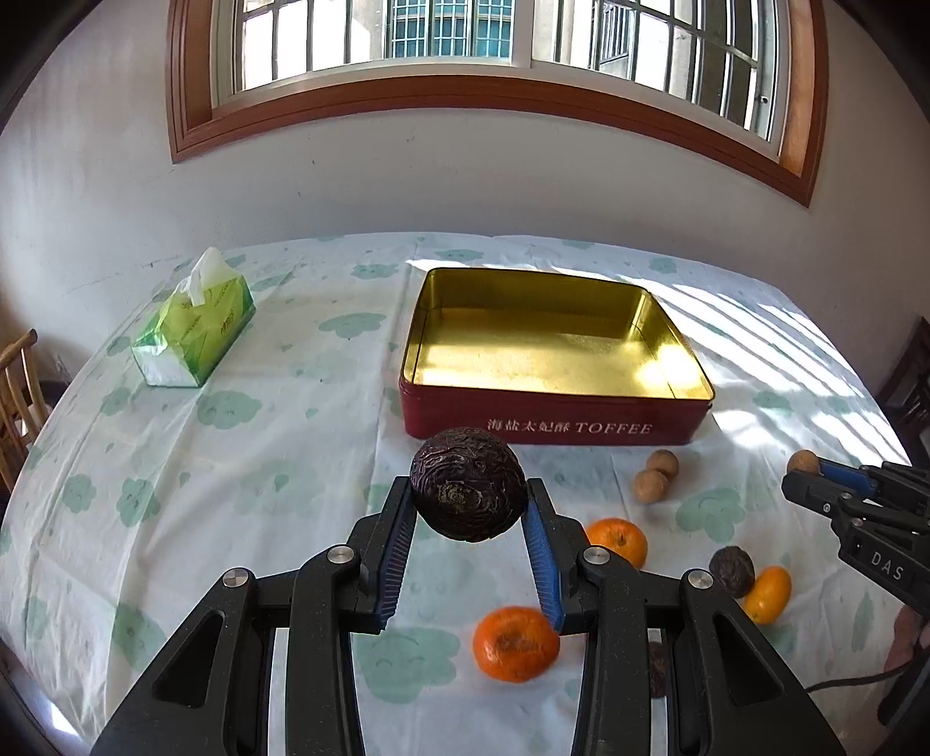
To drag the dark wrinkled passion fruit seen at <468, 492> across to the green tissue pack seen at <195, 329>, does it go up or down in the image?
up
Is the dark wrinkled passion fruit seen at <468, 492> wider than 6cm across? Return a boolean.
false
left or right: which way does the dark wrinkled passion fruit seen at <468, 492> go to reach the green tissue pack seen at <195, 329>?
left
